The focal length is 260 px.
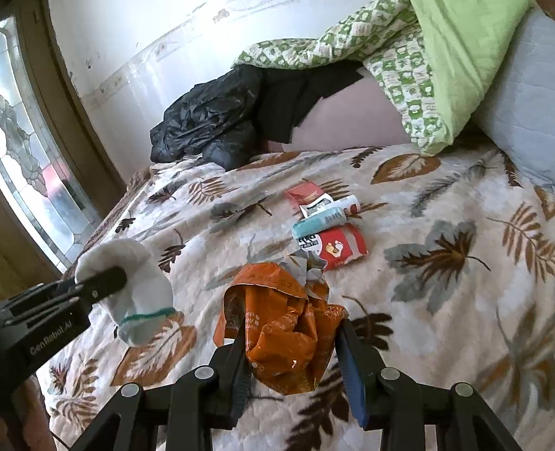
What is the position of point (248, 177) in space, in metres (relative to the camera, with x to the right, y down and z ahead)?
(-0.074, -0.120, 0.627)

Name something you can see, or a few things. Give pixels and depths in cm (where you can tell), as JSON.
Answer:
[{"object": "stained-glass window", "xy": [22, 150]}, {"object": "crumpled orange wrapper", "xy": [282, 328], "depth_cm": 9.4}]

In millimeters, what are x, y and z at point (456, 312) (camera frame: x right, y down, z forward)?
(187, 86, 206)

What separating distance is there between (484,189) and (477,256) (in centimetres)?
17.9

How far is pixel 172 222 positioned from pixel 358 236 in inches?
17.21

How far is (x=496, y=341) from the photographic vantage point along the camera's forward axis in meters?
0.159

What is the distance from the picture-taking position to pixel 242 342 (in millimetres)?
94

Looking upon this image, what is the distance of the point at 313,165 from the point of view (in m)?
0.585

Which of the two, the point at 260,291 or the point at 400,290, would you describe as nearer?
the point at 260,291

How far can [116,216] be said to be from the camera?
2.458 ft

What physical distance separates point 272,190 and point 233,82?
397 mm

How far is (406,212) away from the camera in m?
0.362

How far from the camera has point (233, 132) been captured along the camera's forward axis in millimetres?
658

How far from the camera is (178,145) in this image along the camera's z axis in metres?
0.750

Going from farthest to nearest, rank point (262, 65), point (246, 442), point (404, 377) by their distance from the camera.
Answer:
point (262, 65), point (246, 442), point (404, 377)

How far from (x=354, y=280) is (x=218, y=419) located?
26.1 cm

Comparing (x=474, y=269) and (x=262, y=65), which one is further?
(x=262, y=65)

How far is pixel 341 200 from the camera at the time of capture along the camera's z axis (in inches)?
15.58
